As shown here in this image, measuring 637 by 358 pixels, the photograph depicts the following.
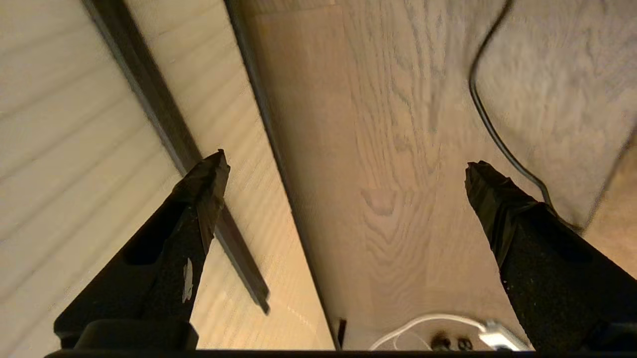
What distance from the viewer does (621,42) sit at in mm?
347

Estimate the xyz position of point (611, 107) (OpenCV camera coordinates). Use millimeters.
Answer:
(360, -87, 390)

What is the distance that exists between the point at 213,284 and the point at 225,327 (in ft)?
0.18

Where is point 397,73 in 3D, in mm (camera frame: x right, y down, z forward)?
(108, -140, 430)

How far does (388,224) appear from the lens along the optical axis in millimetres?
620

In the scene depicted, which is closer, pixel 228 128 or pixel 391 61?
pixel 228 128

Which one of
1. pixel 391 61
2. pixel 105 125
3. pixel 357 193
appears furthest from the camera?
pixel 357 193

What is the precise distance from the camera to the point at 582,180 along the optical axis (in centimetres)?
46.1

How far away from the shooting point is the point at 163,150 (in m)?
0.24

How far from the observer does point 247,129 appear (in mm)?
363

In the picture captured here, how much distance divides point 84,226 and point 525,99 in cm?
47.7

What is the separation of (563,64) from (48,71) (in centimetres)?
47.9

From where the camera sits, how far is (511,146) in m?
0.46

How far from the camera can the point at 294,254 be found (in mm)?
511

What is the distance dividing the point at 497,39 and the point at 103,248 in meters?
0.44

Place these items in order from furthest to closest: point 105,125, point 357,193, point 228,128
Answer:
point 357,193 > point 228,128 > point 105,125

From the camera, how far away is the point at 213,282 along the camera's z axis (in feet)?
0.98

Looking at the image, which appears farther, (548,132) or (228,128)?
(548,132)

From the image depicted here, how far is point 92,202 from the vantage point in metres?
0.19

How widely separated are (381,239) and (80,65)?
0.57m

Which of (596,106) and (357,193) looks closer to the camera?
(596,106)

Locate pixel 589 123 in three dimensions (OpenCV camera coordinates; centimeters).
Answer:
(35.0, -7.1, 40.9)

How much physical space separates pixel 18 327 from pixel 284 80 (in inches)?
15.83
